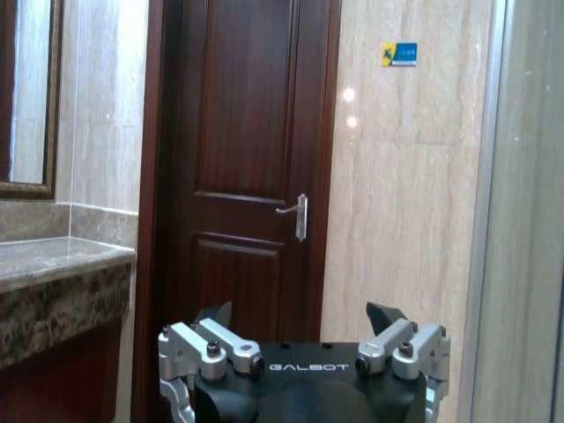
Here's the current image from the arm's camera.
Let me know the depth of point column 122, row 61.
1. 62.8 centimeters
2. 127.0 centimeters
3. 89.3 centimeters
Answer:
2. 127.0 centimeters
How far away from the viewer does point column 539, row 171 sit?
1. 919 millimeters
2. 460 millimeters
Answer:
1. 919 millimeters
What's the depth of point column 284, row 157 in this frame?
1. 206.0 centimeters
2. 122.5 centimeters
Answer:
2. 122.5 centimeters
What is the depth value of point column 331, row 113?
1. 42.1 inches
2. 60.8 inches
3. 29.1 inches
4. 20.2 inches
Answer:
1. 42.1 inches
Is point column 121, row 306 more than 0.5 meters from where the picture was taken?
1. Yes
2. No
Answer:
1. Yes
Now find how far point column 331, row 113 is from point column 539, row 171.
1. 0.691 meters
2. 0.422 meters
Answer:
1. 0.691 meters
